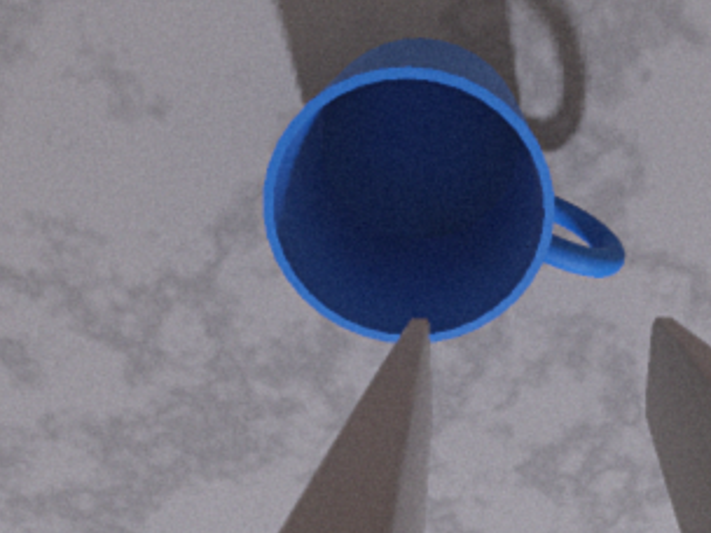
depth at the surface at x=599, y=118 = 278 mm
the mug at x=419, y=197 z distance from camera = 297 mm
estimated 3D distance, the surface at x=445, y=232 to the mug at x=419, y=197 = 19 mm
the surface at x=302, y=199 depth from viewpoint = 253 mm
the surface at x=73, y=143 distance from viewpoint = 311 mm
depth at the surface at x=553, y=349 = 321 mm
